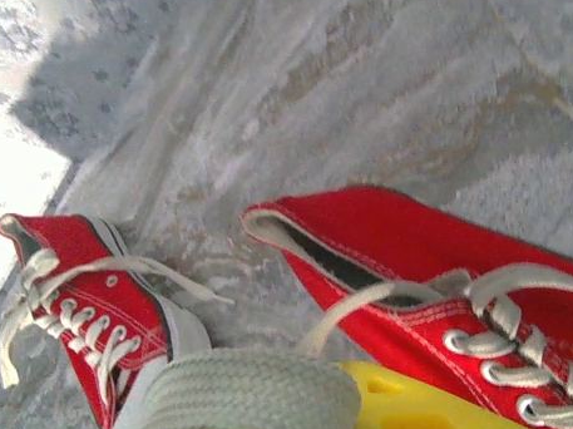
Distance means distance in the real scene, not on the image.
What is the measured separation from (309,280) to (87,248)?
0.718 ft

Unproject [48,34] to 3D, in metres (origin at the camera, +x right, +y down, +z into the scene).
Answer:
(-0.208, -0.158, 0.446)

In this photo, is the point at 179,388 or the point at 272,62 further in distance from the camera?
the point at 272,62

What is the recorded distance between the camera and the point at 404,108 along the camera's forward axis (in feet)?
0.85

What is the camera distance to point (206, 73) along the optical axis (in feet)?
1.29

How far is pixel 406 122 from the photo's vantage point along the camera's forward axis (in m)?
0.26

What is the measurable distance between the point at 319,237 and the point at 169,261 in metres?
0.19

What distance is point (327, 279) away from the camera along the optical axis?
0.623ft

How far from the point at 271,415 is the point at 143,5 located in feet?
1.58

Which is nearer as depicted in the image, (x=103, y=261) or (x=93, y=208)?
(x=103, y=261)

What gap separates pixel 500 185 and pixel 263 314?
5.96 inches

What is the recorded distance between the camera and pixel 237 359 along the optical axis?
0.07m

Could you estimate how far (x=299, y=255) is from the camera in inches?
7.82

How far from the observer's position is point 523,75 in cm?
21.8

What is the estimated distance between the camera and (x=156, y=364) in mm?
276

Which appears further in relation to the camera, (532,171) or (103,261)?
(103,261)

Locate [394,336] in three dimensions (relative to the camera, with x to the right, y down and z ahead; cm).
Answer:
(3.9, 4.4, 17.3)

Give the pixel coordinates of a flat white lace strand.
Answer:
(246,398)
